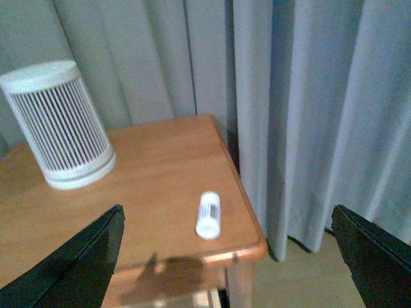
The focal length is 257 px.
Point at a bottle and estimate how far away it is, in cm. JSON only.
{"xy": [208, 214], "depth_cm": 32.3}
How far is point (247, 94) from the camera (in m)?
0.539
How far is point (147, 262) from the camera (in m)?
0.308
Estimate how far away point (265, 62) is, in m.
0.534
